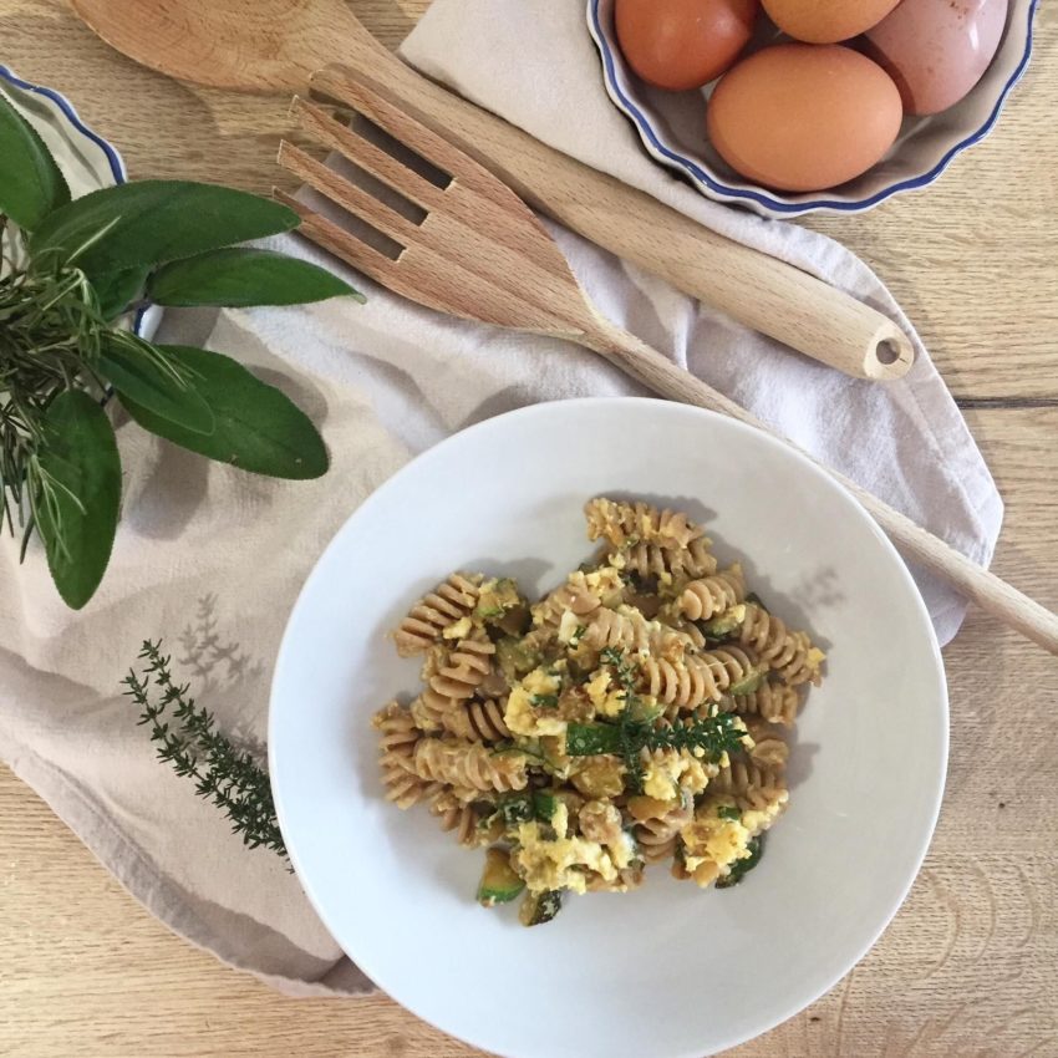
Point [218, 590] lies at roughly 20 inches from the camera.
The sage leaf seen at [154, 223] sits 18 inches from the camera.
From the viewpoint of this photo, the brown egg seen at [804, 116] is 18 inches away.
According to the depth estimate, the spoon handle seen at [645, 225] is 20 inches from the camera.
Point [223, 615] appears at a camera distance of 20 inches.
